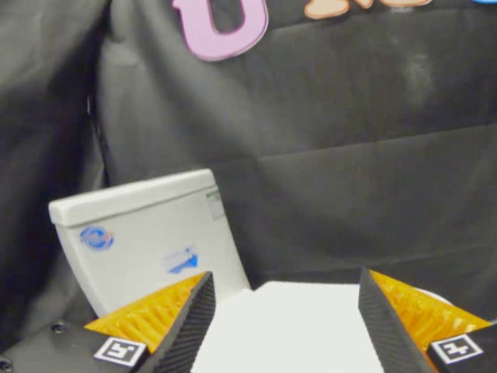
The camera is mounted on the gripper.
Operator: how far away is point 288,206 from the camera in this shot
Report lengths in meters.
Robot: 0.756 m
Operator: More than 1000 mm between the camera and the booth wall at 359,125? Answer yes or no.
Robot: No
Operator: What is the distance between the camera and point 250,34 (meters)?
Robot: 0.688 m
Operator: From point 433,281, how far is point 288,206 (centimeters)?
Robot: 47.6 cm
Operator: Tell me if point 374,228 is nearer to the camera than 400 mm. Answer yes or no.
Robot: No
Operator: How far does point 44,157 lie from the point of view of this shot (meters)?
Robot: 0.697 m
